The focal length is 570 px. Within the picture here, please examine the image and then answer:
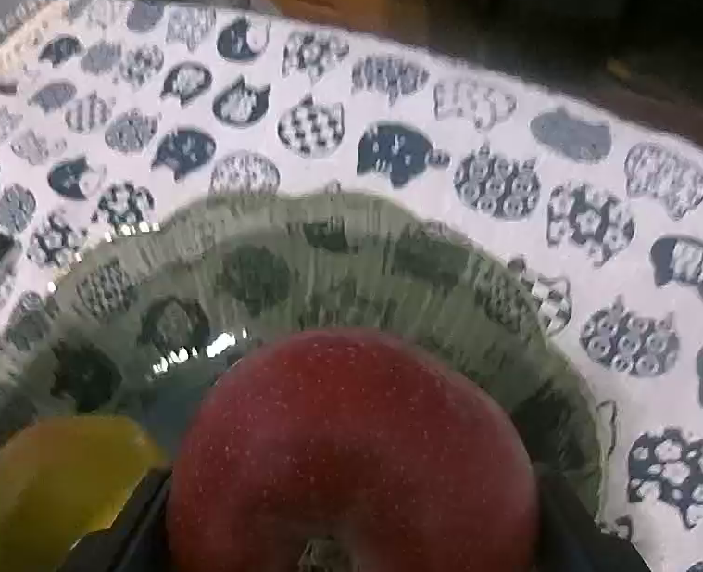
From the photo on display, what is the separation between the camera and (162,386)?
250 millimetres

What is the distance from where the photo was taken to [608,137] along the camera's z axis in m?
0.254

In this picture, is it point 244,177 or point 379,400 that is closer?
point 379,400

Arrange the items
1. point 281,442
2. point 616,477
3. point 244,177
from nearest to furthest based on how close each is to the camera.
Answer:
1. point 281,442
2. point 616,477
3. point 244,177

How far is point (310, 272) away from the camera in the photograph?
0.268m

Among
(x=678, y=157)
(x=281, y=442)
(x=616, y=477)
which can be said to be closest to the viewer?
(x=281, y=442)

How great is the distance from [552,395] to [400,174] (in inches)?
5.15

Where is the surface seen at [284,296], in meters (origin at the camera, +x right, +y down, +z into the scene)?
(-0.031, 0.005, 0.265)

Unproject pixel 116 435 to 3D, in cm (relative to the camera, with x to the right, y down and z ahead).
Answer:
(-8.2, 5.1, 18.2)

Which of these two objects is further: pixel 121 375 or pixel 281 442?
pixel 121 375

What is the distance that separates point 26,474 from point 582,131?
10.95 inches

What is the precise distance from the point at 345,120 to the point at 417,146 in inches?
1.73

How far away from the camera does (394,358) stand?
9.6cm

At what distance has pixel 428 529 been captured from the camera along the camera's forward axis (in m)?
0.079

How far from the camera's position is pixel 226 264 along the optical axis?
276mm

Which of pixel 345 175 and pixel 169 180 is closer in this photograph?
pixel 345 175

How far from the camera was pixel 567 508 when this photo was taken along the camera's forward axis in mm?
90

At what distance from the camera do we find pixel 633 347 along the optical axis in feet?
0.685

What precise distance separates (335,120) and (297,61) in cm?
5.1

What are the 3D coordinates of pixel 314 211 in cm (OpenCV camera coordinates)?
(-1.8, -3.6, 27.8)

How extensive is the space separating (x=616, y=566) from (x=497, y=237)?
0.633 feet

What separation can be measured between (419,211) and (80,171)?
0.214m

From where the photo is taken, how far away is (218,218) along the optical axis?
0.262 metres
